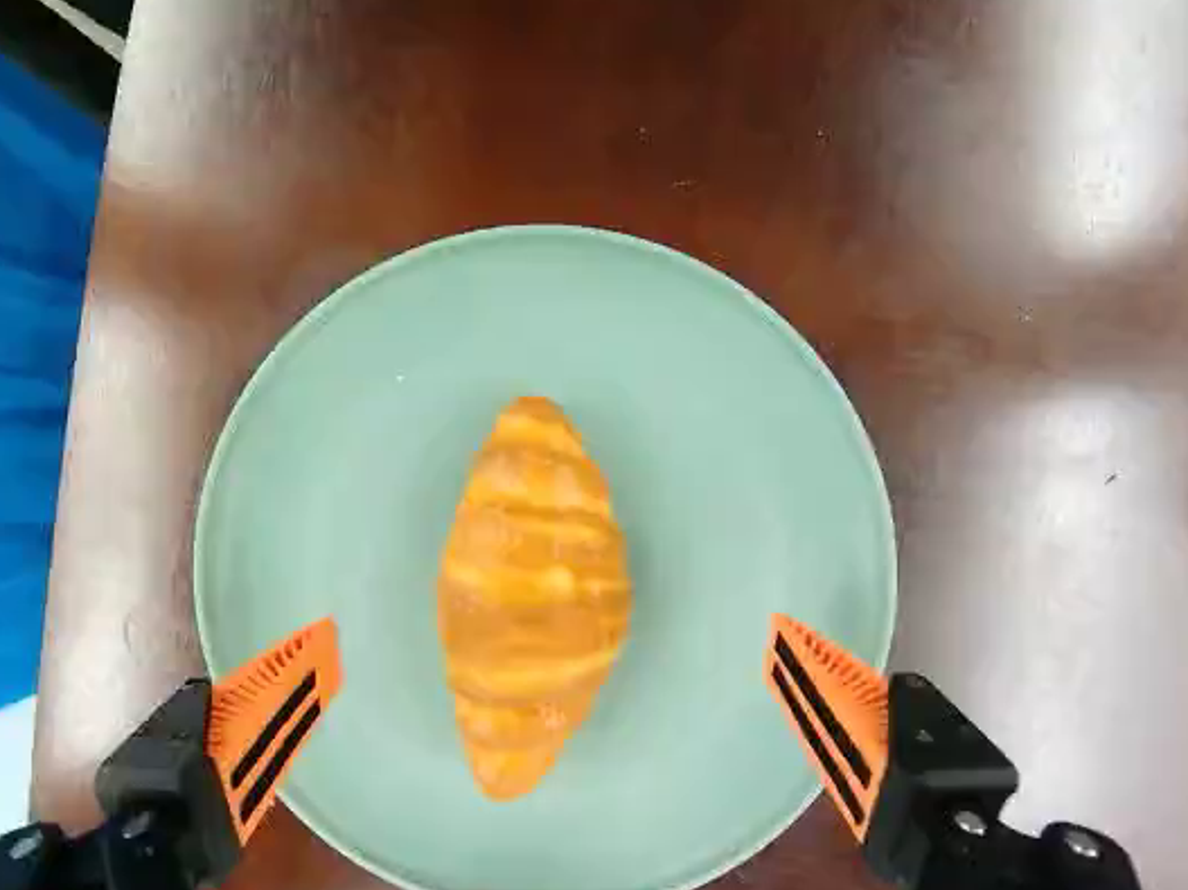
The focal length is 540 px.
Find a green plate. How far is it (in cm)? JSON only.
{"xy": [724, 435], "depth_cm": 20.0}
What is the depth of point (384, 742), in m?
0.216
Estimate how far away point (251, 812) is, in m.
0.130
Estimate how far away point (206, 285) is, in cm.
21.1
